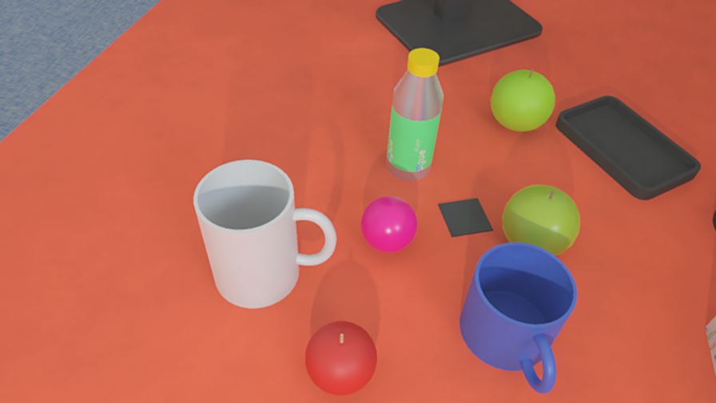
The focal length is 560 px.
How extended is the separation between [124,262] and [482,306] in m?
0.348

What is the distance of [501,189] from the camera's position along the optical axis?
644 mm

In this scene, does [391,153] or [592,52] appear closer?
[391,153]

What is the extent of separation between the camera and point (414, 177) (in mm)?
644

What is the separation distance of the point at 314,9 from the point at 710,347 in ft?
2.276

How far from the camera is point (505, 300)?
0.541 m

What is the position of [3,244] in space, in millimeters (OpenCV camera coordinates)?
(-357, 43, 569)

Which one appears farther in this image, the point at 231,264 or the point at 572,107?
the point at 572,107

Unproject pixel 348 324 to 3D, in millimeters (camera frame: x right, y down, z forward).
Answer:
(-8, 101, 467)

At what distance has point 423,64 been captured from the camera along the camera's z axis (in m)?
0.547

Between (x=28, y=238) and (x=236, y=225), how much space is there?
21.7cm

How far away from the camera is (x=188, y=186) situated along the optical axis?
2.066ft

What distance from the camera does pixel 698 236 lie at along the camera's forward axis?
0.609 m

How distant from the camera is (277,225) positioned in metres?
0.460

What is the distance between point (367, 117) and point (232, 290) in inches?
12.12

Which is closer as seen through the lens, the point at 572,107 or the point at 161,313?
the point at 161,313

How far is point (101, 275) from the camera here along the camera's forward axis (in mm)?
548
